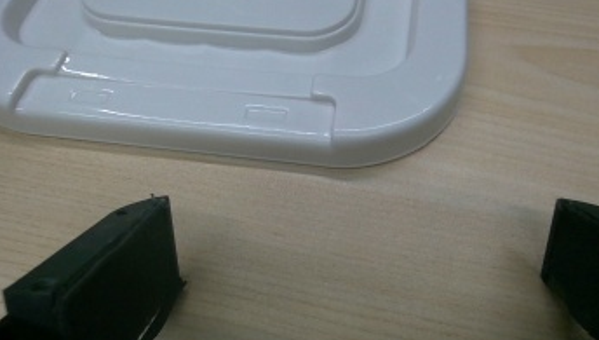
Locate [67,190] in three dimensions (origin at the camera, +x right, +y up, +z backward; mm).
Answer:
(-67, -6, -113)

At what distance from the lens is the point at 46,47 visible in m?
0.12

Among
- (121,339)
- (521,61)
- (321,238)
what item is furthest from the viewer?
(521,61)

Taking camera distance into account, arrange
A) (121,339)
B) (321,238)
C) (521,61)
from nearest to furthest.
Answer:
1. (121,339)
2. (321,238)
3. (521,61)

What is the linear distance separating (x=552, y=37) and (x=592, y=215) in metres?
0.09

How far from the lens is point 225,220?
0.10m

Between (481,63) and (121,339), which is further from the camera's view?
(481,63)

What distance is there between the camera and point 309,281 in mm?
95

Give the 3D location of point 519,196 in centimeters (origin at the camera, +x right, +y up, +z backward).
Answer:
(6.2, -0.7, -10.3)

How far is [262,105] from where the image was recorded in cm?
11.0

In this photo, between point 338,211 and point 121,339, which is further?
point 338,211

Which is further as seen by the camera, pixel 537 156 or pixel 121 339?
pixel 537 156

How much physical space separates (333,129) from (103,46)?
0.09 metres

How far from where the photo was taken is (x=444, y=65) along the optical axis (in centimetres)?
11.1

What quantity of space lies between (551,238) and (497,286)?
0.02 m

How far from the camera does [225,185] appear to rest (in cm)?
11.0

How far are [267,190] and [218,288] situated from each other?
2.9 cm

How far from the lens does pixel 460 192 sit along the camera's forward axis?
0.10m

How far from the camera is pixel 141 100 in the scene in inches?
4.48

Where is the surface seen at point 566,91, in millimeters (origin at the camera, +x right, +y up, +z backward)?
(88, 26, -119)

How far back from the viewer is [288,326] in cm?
9.0

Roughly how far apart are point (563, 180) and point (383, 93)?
0.06 meters

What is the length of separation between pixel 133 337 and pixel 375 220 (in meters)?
0.06
